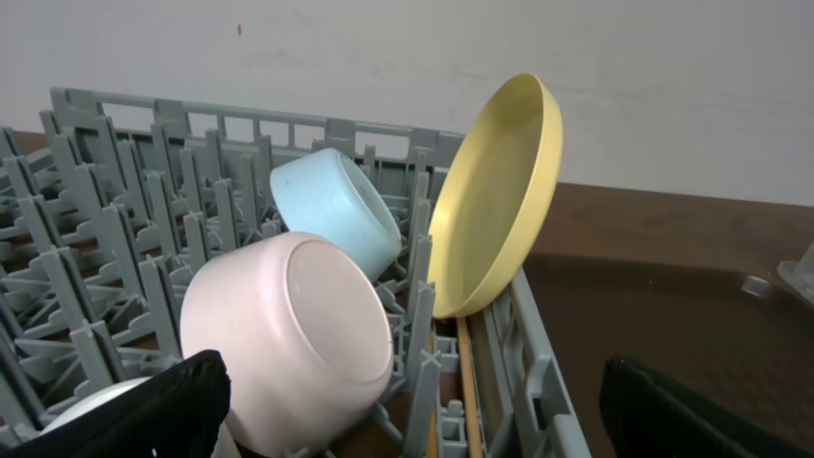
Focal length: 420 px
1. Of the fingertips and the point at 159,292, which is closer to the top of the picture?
The point at 159,292
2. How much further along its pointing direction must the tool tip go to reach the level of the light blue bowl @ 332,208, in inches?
About 7.0 inches
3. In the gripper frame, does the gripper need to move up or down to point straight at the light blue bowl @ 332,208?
Down
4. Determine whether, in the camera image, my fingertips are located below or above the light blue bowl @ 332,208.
Below
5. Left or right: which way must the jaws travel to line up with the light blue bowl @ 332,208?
Left
